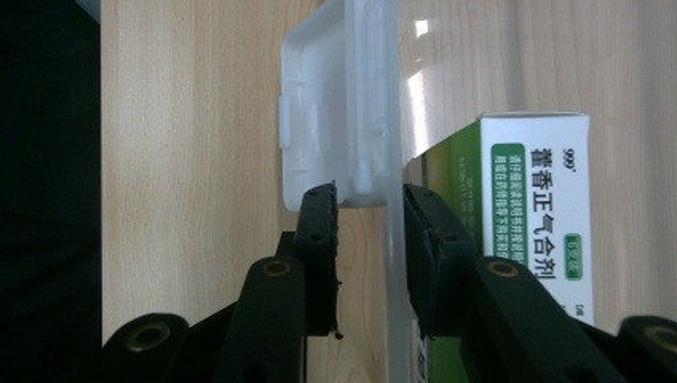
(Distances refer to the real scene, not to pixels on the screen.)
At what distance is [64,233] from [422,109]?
21.9cm

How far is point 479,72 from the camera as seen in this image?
187mm

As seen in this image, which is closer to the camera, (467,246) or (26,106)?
(467,246)

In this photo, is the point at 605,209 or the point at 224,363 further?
the point at 605,209

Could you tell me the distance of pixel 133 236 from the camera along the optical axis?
0.183 m

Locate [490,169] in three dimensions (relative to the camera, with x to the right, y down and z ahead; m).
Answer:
(0.040, -0.006, 0.090)

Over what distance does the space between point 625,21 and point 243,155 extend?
0.719 feet

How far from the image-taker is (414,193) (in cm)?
9.1

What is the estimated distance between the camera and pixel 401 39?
0.189 m

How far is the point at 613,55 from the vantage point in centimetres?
18.7

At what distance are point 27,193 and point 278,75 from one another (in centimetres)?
16.0

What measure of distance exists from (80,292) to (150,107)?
0.130m

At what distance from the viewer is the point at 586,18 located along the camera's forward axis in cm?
18.8

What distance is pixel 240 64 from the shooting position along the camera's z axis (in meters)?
0.188

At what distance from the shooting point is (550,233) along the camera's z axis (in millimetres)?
88

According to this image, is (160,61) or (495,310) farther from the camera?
(160,61)

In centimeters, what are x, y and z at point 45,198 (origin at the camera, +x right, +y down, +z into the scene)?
(-17.0, 0.4, 20.0)

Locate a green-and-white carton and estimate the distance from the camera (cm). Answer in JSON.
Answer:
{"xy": [530, 216], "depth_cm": 8.9}
